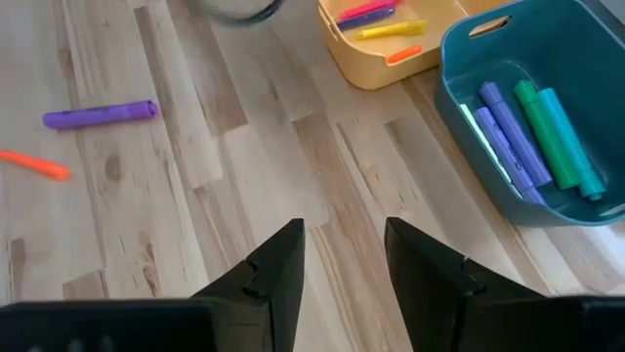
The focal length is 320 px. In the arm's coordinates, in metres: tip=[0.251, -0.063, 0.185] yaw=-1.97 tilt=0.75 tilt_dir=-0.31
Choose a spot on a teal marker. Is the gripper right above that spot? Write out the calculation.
Teal marker: at (591, 186)
Spot straight below the gripper: (346, 277)
Gap right in the picture ~ 0.231 m
Gap up in the picture ~ 0.079 m
Picture right, in the arm's axes = (cos(yaw), sin(yaw)) = (cos(-1.97), sin(-1.97)) = (-0.389, -0.921)
Picture up, in the arm's axes = (-sin(yaw), cos(yaw)) = (0.921, -0.389)
Move = gap right * picture right + gap up * picture up = 0.231 * (-0.389, -0.921) + 0.079 * (0.921, -0.389) = (-0.017, -0.243) m
Goal = tip + move = (0.251, -0.063) + (-0.017, -0.243) = (0.234, -0.306) m
Distance to move = sqrt((-0.017)**2 + (-0.243)**2) = 0.244 m
Lined up (within 0.02 m)? 0.244 >= 0.02, so no
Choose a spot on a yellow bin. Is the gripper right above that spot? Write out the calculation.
Yellow bin: at (361, 55)
Spot straight below the gripper: (346, 277)
Gap right in the picture ~ 0.020 m
Gap up in the picture ~ 0.187 m
Picture right, in the arm's axes = (cos(yaw), sin(yaw)) = (cos(-1.97), sin(-1.97)) = (-0.389, -0.921)
Picture up, in the arm's axes = (-sin(yaw), cos(yaw)) = (0.921, -0.389)
Move = gap right * picture right + gap up * picture up = 0.020 * (-0.389, -0.921) + 0.187 * (0.921, -0.389) = (0.164, -0.091) m
Goal = tip + move = (0.251, -0.063) + (0.164, -0.091) = (0.415, -0.154) m
Distance to move = sqrt(0.164**2 + (-0.091)**2) = 0.188 m
Lined up (within 0.02 m)? 0.188 >= 0.02, so no
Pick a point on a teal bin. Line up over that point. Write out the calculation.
Teal bin: at (552, 47)
Spot straight below the gripper: (346, 277)
Gap right in the picture ~ 0.220 m
Gap up in the picture ~ 0.223 m
Picture right, in the arm's axes = (cos(yaw), sin(yaw)) = (cos(-1.97), sin(-1.97)) = (-0.389, -0.921)
Picture up, in the arm's axes = (-sin(yaw), cos(yaw)) = (0.921, -0.389)
Move = gap right * picture right + gap up * picture up = 0.220 * (-0.389, -0.921) + 0.223 * (0.921, -0.389) = (0.120, -0.289) m
Goal = tip + move = (0.251, -0.063) + (0.120, -0.289) = (0.371, -0.352) m
Distance to move = sqrt(0.120**2 + (-0.289)**2) = 0.313 m
Lined up to begin with (within 0.02 m)? 0.313 >= 0.02, so no
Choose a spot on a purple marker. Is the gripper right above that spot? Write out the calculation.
Purple marker: at (135, 110)
Spot straight below the gripper: (346, 277)
Gap right in the picture ~ -0.230 m
Gap up in the picture ~ 0.175 m
Picture right, in the arm's axes = (cos(yaw), sin(yaw)) = (cos(-1.97), sin(-1.97)) = (-0.389, -0.921)
Picture up, in the arm's axes = (-sin(yaw), cos(yaw)) = (0.921, -0.389)
Move = gap right * picture right + gap up * picture up = -0.230 * (-0.389, -0.921) + 0.175 * (0.921, -0.389) = (0.251, 0.144) m
Goal = tip + move = (0.251, -0.063) + (0.251, 0.144) = (0.502, 0.081) m
Distance to move = sqrt(0.251**2 + 0.144**2) = 0.289 m
Lined up (within 0.02 m)? 0.289 >= 0.02, so no
